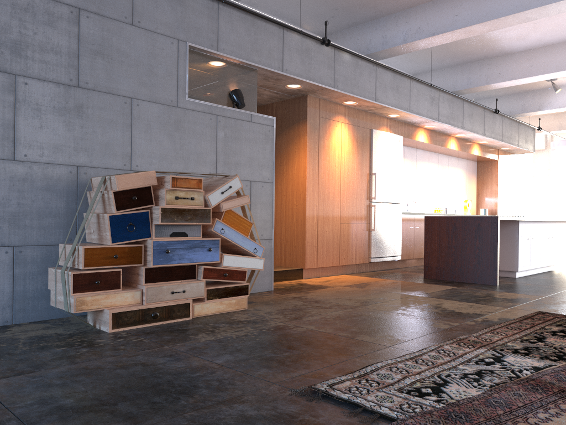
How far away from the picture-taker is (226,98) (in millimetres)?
5649

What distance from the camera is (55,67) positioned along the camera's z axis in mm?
4193

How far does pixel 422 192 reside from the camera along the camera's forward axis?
11156mm

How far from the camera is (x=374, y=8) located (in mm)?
7133

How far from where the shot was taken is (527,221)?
26.0 ft

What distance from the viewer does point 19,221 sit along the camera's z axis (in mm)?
4004

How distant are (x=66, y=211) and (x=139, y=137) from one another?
1.00 meters

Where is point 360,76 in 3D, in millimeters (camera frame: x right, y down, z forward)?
(838, -2185, 7306)

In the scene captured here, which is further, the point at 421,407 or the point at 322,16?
the point at 322,16

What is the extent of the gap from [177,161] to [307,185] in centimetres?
255

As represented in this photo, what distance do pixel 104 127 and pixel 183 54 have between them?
1.21 m

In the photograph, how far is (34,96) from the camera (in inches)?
161

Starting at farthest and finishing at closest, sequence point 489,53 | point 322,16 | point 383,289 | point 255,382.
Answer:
point 489,53 → point 322,16 → point 383,289 → point 255,382

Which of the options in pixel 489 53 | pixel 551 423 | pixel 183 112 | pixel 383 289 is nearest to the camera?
pixel 551 423

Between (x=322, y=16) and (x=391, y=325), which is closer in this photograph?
(x=391, y=325)

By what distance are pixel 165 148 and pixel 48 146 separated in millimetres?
1120

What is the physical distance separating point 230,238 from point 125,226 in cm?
104

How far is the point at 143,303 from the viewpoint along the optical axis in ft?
13.2

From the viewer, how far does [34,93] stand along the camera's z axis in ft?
13.4

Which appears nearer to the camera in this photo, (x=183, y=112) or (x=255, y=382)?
(x=255, y=382)

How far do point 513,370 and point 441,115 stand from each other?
278 inches

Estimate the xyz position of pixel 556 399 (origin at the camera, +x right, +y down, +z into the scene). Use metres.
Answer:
(1.22, 0.84, 2.35)

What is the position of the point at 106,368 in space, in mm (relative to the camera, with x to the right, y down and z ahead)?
(-1143, 845, 2843)
